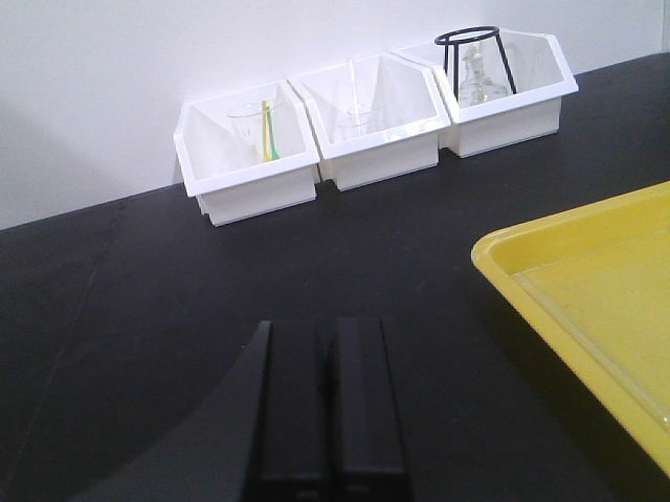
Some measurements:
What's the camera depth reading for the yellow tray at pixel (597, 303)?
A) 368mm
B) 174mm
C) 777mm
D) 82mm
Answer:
A
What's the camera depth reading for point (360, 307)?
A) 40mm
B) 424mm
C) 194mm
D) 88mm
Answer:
B
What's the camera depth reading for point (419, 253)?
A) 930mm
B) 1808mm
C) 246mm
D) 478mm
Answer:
D
